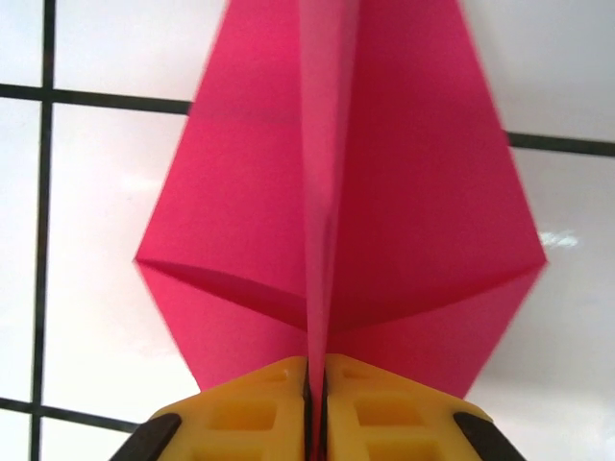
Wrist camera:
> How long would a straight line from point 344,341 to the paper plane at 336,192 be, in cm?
approx. 4.0 centimeters
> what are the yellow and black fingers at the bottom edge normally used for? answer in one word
gripping
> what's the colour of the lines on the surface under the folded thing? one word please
black
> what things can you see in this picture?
a pinkish-red folded paper, yellow and black gripper fingers, and a white surface with black grid lines.
